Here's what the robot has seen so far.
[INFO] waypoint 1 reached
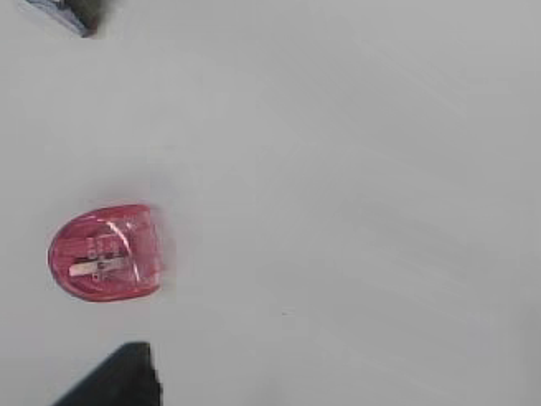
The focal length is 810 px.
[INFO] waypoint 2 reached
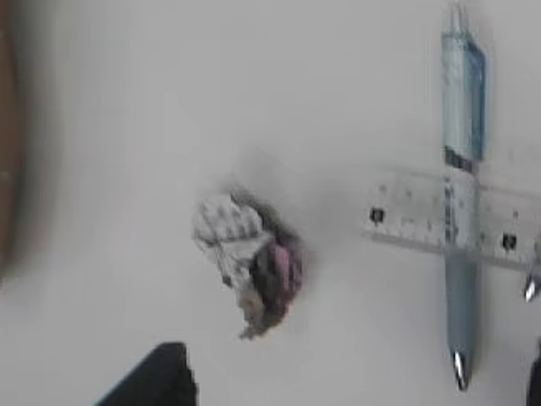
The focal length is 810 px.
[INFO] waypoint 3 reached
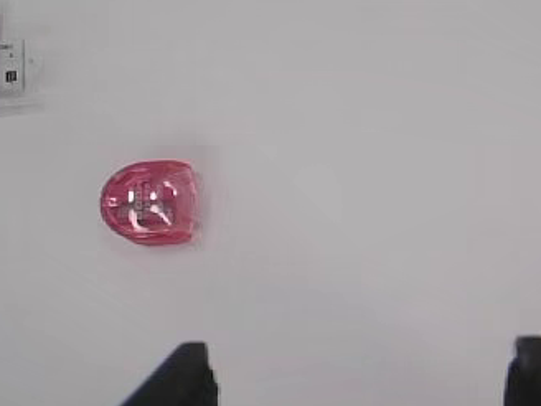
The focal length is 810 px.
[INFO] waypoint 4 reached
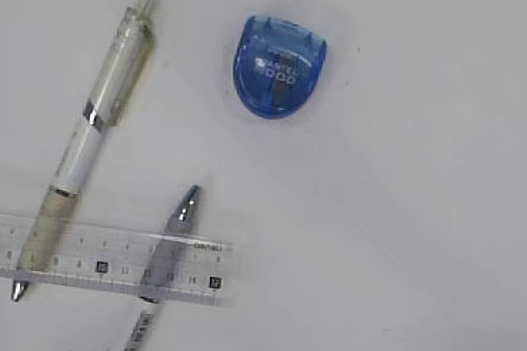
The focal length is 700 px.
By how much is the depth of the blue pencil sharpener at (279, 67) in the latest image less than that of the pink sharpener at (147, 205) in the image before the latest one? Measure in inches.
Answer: 3 inches
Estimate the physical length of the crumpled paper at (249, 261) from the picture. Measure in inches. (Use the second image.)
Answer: 2 inches
